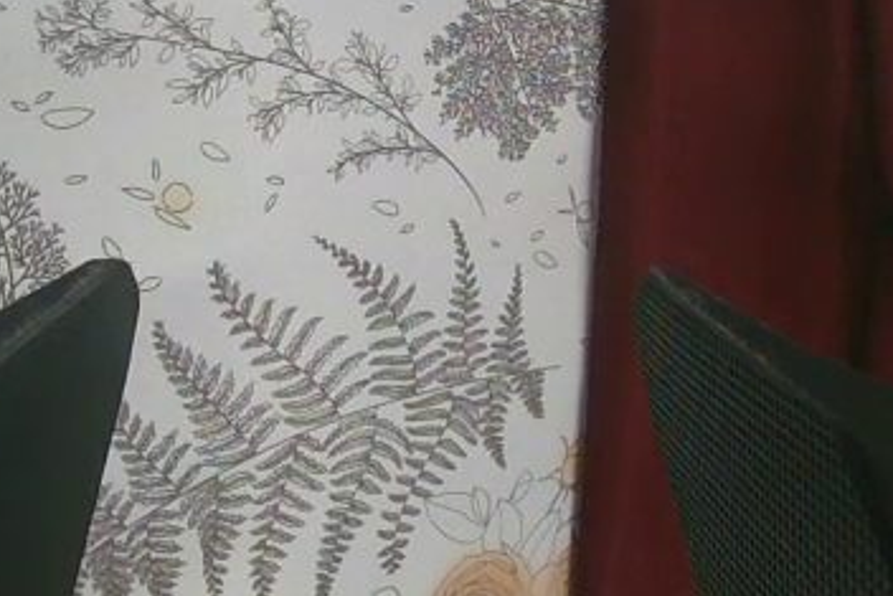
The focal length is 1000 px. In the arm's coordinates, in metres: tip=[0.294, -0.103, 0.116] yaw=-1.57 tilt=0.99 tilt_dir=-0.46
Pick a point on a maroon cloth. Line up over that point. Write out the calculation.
Maroon cloth: pixel (808, 64)
Going straight down, the gripper lands at: (143, 227)
Offset right in the picture: about 0.238 m
Offset up in the picture: about 0.048 m
Picture right, in the arm's axes = (cos(yaw), sin(yaw)) = (cos(-1.57), sin(-1.57)) = (0.001, -1.000)
Picture up, in the arm's axes = (-sin(yaw), cos(yaw)) = (1.000, 0.001)
Move = offset right * picture right + offset up * picture up = 0.238 * (0.001, -1.000) + 0.048 * (1.000, 0.001) = (0.048, -0.238) m
New position = tip + move = (0.294, -0.103) + (0.048, -0.238) = (0.342, -0.341) m
Distance to move = sqrt(0.048^2 + (-0.238)^2) = 0.243 m
Already lined up (within 0.02 m)? 0.243 >= 0.02, so no
